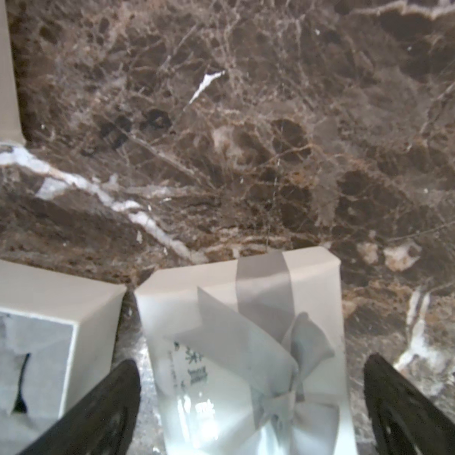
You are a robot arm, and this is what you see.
With respect to the gripper tips, the lateral displacement of the lift-off lid box at column 6, row 275 is 9.5 centimetres to the left.
The horizontal and vertical correction to target the grey satin bow at column 259, row 345 is 0.3 centimetres to the right and 1.6 centimetres up.
Along the camera's viewing axis, the grey satin bow at column 259, row 345 is 8.6 centimetres out.
In image space, the end effector points at the lift-off lid box at column 6, row 275 after moving up.
